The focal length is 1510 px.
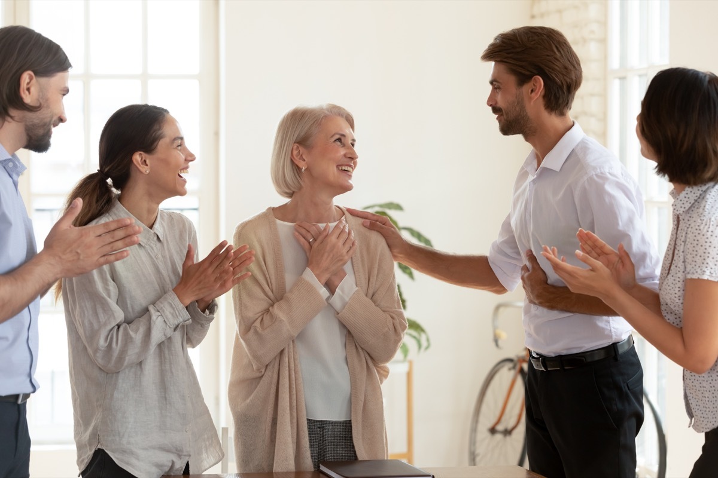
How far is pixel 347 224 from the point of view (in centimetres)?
491

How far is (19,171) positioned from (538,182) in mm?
1792

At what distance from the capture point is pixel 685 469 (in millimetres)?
7051

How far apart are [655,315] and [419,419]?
20.2 ft

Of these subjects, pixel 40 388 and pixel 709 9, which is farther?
pixel 40 388

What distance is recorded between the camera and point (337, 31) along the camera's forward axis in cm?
938

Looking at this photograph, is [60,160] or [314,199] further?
[60,160]

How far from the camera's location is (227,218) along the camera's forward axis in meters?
9.11

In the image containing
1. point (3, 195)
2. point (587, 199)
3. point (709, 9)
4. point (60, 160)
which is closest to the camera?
point (3, 195)

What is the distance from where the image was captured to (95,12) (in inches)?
369

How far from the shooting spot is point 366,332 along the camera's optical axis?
14.8 feet

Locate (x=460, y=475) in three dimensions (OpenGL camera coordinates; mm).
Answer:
(279, -651, -4168)

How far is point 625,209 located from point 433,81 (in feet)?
17.7

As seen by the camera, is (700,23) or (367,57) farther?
(367,57)

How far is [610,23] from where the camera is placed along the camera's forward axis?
8.92 meters

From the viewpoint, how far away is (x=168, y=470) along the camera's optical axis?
406cm

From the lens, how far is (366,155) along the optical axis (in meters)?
9.55

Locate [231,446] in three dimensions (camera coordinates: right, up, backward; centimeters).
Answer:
(-73, -120, -871)

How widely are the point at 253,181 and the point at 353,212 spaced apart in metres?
4.06

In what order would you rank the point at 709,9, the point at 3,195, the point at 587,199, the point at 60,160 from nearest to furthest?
the point at 3,195
the point at 587,199
the point at 709,9
the point at 60,160

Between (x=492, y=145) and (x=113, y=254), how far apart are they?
6516 mm

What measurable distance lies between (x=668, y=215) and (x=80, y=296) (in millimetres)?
4630

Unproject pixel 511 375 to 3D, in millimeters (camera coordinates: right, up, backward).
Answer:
(1017, -909, -10070)
